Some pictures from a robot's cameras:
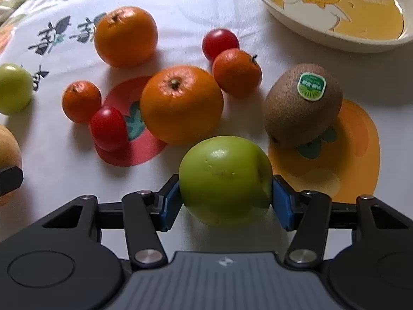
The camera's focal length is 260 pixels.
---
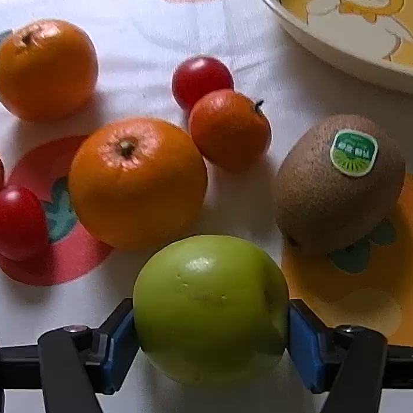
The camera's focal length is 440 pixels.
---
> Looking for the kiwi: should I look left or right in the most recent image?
right
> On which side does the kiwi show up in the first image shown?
right
